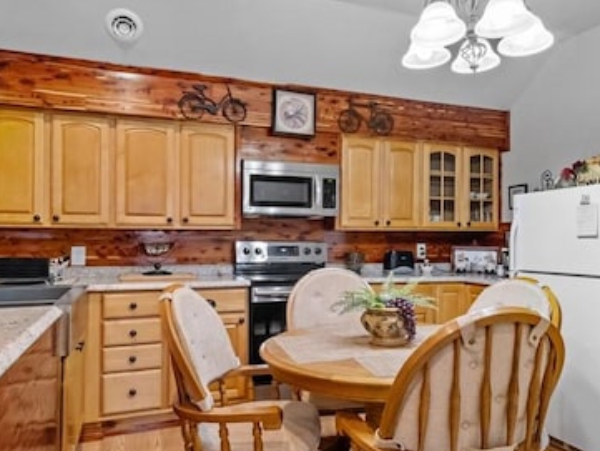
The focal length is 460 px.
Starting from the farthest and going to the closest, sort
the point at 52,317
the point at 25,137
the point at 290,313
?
the point at 25,137 → the point at 290,313 → the point at 52,317

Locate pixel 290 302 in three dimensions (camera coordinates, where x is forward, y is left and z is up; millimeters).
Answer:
(2478, 51, -419)

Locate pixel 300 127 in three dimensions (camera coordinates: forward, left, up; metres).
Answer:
(3.94, -0.01, 0.81)

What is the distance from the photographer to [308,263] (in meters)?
4.00

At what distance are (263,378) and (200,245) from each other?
1192mm

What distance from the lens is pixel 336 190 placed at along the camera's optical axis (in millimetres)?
3943

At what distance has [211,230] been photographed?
374 cm

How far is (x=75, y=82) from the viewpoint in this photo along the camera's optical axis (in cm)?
337

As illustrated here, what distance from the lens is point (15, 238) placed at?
339 cm

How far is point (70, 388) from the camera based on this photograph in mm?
2114

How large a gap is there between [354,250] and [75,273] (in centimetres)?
233

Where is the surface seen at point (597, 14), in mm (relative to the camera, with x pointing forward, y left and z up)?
(3333, -2105, 1479)

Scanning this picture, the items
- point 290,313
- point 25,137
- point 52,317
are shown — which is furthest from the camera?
point 25,137

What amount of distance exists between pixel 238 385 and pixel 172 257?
1.16m

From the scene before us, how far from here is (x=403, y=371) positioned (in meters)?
1.09

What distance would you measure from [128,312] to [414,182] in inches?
105

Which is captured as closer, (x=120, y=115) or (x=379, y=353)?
(x=379, y=353)

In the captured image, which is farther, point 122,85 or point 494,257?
point 494,257

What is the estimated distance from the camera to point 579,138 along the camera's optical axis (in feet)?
11.9

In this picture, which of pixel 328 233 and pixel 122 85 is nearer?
pixel 122 85

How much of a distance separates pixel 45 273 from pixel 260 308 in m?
1.48

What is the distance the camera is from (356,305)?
75.2 inches

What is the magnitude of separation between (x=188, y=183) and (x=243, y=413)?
2.43 metres
